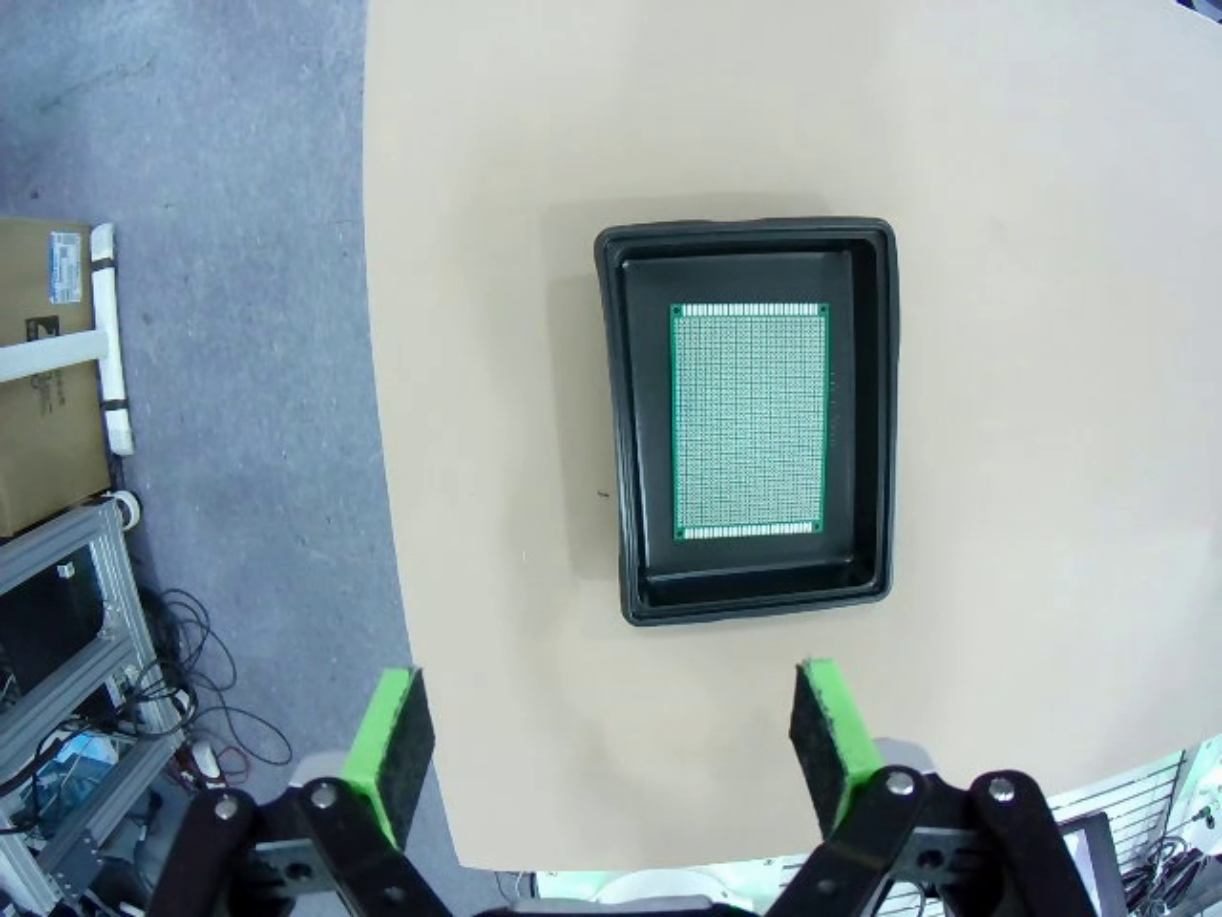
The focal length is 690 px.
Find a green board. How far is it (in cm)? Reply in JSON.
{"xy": [749, 362], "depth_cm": 33.0}
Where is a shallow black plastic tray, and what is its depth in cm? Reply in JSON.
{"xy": [829, 258], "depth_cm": 31.5}
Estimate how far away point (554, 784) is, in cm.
39.8
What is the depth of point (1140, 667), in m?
0.391
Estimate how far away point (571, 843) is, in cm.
41.2
